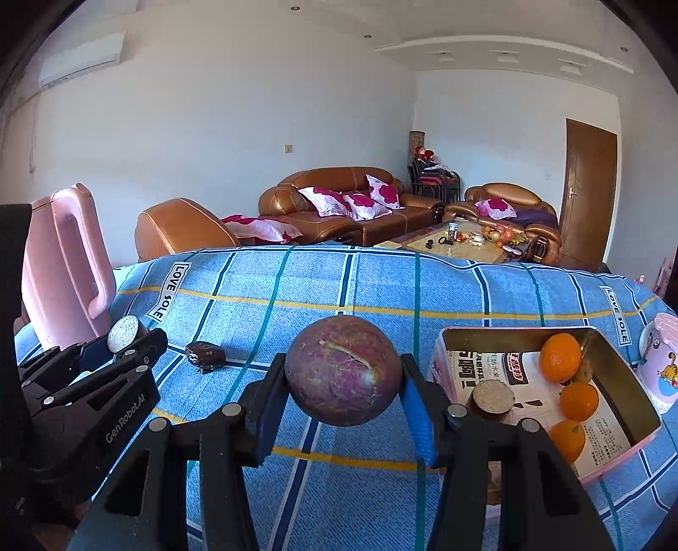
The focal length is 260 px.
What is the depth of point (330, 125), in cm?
261.3
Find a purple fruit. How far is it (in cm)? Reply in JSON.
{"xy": [342, 366], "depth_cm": 8.6}
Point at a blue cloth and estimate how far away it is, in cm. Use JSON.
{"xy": [330, 488], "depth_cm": 12.7}
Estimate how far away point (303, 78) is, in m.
2.12
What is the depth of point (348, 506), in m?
0.12
